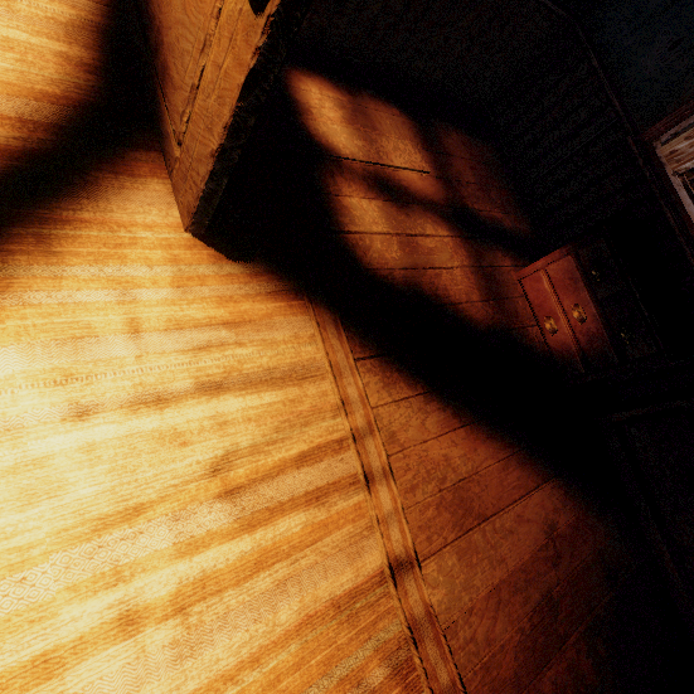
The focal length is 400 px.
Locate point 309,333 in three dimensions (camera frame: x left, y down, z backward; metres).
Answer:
(0.18, -0.06, -1.86)

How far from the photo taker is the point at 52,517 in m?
1.11

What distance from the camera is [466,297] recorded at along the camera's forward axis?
8.95ft

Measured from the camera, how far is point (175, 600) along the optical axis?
3.94 ft

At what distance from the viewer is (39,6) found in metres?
1.70

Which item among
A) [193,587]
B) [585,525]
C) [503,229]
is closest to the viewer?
[193,587]

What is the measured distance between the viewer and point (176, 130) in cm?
159

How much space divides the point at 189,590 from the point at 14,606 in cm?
46

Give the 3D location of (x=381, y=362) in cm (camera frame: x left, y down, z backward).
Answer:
(-17, 8, -210)

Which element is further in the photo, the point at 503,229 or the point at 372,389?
the point at 503,229

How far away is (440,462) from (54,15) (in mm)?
2673

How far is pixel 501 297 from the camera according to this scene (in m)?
2.97

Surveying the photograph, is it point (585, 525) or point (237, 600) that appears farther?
point (585, 525)

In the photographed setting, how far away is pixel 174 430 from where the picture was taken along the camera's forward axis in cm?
138

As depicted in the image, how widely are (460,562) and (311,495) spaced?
868mm

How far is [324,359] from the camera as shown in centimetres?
185

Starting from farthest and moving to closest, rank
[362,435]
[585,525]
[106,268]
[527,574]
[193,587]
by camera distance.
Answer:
[585,525] → [527,574] → [362,435] → [106,268] → [193,587]

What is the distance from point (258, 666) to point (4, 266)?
155 centimetres

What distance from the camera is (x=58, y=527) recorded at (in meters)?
1.11

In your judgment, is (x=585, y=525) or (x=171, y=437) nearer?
(x=171, y=437)

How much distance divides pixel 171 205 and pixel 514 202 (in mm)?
2978

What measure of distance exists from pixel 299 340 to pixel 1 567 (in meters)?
1.24

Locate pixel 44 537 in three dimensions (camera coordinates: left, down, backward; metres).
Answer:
(0.86, 0.54, -1.08)
